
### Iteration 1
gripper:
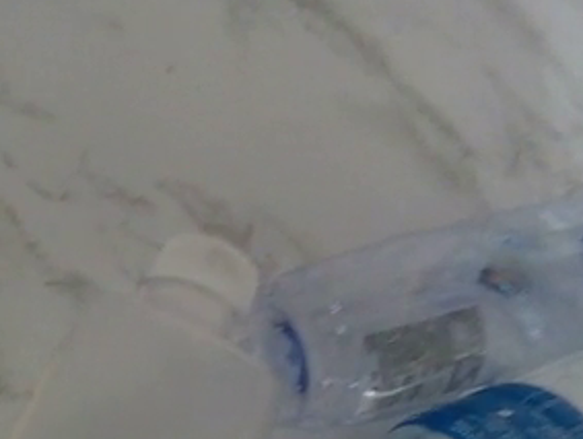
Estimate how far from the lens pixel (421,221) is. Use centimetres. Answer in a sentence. I'd say 32.6 centimeters.
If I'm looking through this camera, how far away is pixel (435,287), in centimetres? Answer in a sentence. Pixel (435,287) sits about 24.1 centimeters away.

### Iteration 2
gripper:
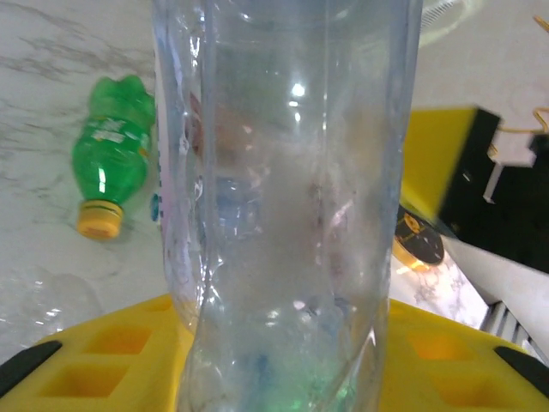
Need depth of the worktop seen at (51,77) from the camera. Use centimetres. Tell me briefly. Close to 34.1 centimeters.
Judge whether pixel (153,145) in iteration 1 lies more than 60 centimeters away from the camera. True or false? false

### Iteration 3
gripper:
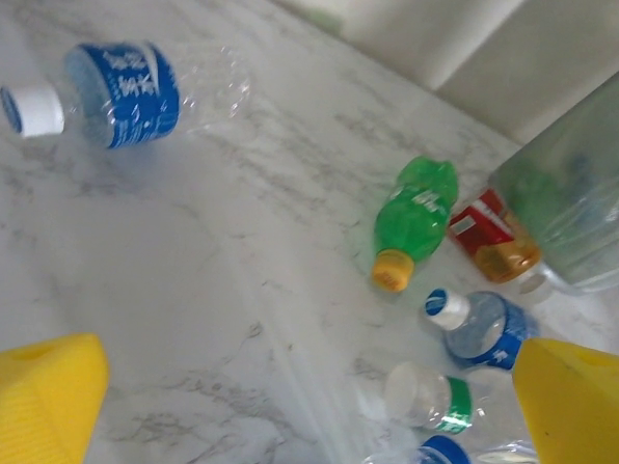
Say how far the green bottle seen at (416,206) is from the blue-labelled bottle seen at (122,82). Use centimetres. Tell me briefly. Estimated: 23.7 centimeters.
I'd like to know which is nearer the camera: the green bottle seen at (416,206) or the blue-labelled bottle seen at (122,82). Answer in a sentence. I'd say the blue-labelled bottle.
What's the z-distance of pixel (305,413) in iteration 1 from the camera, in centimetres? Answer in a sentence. I'd say 22.6 centimeters.

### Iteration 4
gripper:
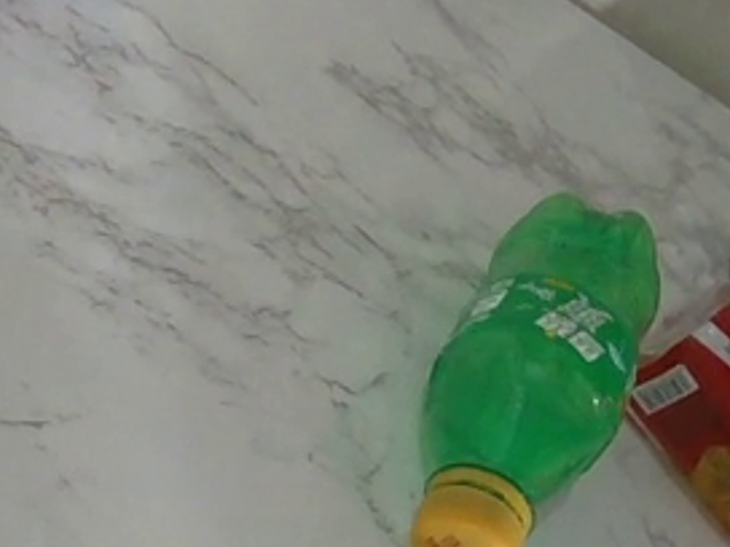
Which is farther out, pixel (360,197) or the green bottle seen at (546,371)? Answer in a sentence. The farther one is pixel (360,197).
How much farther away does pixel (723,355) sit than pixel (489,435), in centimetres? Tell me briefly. 8.7 centimeters.
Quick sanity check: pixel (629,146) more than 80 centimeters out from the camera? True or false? false
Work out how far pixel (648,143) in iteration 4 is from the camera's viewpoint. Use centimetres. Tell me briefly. Close to 58.0 centimeters.
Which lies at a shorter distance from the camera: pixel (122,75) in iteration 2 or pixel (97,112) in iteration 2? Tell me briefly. Going with pixel (97,112) in iteration 2.
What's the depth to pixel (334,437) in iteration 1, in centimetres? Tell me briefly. Depth: 26.2 centimeters.
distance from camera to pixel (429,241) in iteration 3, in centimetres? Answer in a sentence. The camera is 34.1 centimeters from pixel (429,241) in iteration 3.
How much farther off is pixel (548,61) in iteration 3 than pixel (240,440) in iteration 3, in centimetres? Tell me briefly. Looks like 38.2 centimeters.
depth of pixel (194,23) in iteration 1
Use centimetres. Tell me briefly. Roughly 31.9 centimeters.
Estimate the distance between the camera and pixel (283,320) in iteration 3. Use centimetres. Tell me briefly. 28.2 centimeters from the camera.
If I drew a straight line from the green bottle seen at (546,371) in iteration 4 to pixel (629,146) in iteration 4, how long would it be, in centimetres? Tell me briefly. About 28.3 centimeters, straight-line.
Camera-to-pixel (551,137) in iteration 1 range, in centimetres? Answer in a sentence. Pixel (551,137) in iteration 1 sits about 38.8 centimeters away.
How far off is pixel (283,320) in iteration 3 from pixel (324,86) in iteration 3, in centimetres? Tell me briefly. About 29.8 centimeters, straight-line.
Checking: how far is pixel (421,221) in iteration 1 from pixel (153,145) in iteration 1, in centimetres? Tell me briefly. Close to 11.1 centimeters.
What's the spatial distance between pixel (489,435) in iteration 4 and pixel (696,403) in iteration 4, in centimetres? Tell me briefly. Straight line: 12.9 centimeters.
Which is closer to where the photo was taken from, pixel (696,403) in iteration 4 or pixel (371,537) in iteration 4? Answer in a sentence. The closer one is pixel (371,537) in iteration 4.
